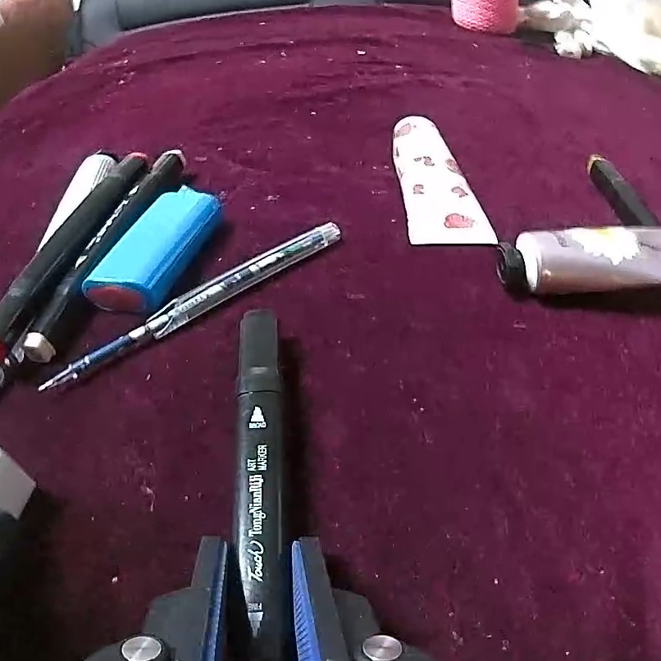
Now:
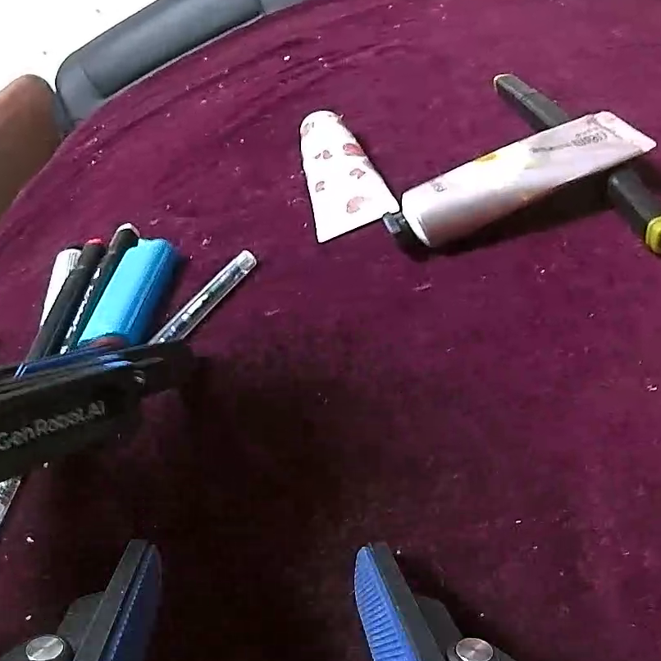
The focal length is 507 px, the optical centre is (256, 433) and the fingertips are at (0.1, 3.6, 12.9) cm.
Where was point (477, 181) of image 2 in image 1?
[593, 250]
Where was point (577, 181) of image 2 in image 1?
out of view
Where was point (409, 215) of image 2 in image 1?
[527, 255]
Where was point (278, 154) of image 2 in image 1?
[354, 140]
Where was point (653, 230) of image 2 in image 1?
out of view
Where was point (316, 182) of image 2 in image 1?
[413, 183]
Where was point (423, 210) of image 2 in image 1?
[543, 256]
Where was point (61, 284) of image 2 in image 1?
[89, 187]
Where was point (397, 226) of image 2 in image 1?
[513, 261]
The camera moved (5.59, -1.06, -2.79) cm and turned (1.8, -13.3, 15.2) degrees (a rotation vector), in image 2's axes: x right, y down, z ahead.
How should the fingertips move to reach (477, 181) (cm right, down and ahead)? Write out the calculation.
In image 1: (593, 250)
Lens distortion: too large to triangulate
Estimated depth ~ 14.8 cm
Right of the camera ~ 7.7 cm
Down from the camera ~ -8.8 cm
From the fingertips = (right, down, depth) - fingertips = (7.7, -8.8, 14.8) - (0.1, 3.6, 12.9) = (7.6, -12.4, 1.9) cm
Between the fingers? no
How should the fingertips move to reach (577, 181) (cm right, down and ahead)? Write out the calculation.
In image 1: out of view, so can't triangulate
Estimated depth ~ 13.4 cm
Right of the camera ~ 11.2 cm
Down from the camera ~ -8.8 cm
From the fingertips = (right, down, depth) - fingertips = (11.2, -8.8, 13.4) - (0.1, 3.6, 12.9) = (11.1, -12.4, 0.5) cm
Between the fingers? no
